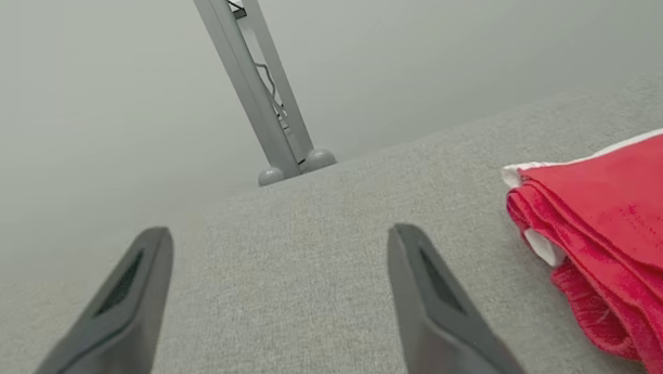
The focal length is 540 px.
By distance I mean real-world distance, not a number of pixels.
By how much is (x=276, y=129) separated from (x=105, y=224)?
30.2 centimetres

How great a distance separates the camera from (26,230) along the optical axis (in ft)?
2.549

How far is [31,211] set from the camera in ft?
2.486

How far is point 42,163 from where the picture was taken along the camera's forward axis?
0.716 meters

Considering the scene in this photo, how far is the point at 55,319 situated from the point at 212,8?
0.410m

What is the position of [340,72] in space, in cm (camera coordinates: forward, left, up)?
(68.9, -1.1, 14.9)

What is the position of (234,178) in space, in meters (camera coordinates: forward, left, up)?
(0.758, 0.140, 0.012)

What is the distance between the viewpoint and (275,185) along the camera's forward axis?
423mm

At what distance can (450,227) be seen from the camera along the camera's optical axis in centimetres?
31.4

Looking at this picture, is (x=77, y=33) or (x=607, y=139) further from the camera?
(x=77, y=33)

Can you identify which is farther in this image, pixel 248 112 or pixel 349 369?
pixel 248 112

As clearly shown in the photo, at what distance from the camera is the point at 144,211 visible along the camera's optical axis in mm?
770

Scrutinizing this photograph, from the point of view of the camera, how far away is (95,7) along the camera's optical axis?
2.003 ft

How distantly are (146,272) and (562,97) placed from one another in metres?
0.383

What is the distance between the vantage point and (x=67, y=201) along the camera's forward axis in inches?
29.67

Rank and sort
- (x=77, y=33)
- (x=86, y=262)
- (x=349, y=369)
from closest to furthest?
(x=349, y=369) < (x=86, y=262) < (x=77, y=33)

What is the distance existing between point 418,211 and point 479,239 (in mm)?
47

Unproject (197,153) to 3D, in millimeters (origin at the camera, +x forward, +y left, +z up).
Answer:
(731, 188, 47)

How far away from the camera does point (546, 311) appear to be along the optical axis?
24.7cm

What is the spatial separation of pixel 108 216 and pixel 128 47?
0.878 feet

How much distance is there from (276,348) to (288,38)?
47.1 cm

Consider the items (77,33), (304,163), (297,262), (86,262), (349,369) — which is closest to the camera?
(349,369)
